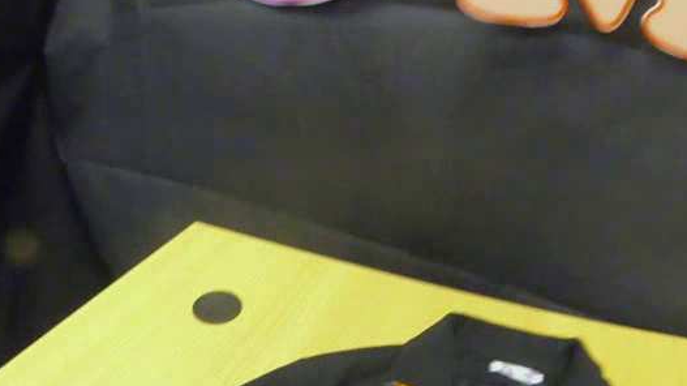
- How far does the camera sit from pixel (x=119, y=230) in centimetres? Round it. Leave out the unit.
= 83
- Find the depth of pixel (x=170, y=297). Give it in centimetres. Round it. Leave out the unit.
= 40
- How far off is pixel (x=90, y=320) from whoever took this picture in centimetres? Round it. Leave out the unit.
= 35
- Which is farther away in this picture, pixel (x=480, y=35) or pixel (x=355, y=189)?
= pixel (x=355, y=189)
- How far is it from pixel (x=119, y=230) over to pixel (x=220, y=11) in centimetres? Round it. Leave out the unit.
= 56
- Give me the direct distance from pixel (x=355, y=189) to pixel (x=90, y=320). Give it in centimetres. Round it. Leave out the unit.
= 38
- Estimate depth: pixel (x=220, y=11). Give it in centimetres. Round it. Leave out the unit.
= 57
